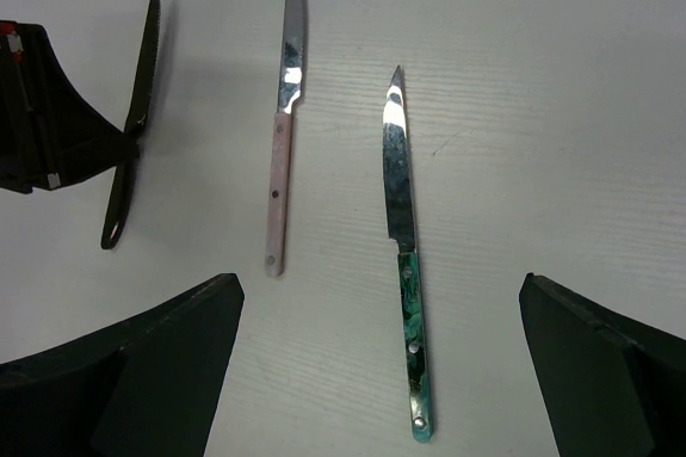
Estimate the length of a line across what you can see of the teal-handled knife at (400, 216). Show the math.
True span ≈ 22.2 cm
Endpoints: (389, 86), (420, 441)
Span in the image = √((420 − 389)² + (441 − 86)²) = 356 px
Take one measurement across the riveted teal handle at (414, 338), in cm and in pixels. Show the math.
True span ≈ 11.3 cm
Endpoints: (407, 253), (423, 441)
Span in the image = √((423 − 407)² + (441 − 253)²) = 189 px
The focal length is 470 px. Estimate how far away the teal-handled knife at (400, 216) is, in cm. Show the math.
Depth = focal length × true span / span in the image = 470 × 22.2 / 356 = 29.3 cm
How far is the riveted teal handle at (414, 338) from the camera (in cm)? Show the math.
Depth = focal length × true span / span in the image = 470 × 11.3 / 189 = 28.1 cm
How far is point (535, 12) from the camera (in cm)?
27.6
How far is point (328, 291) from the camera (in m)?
0.31
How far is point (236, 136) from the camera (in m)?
0.35
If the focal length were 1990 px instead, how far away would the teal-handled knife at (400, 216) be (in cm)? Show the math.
Depth = focal length × true span / span in the image = 1990 × 22.2 / 356 = 124.1 cm
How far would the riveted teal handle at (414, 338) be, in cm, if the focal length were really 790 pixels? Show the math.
Depth = focal length × true span / span in the image = 790 × 11.3 / 189 = 47.2 cm
